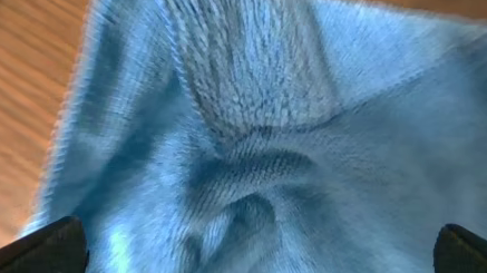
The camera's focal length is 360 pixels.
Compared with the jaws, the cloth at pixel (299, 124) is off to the right.
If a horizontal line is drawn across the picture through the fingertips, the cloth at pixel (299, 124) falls above it.
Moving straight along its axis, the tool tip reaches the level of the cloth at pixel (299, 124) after 7.4 centimetres.
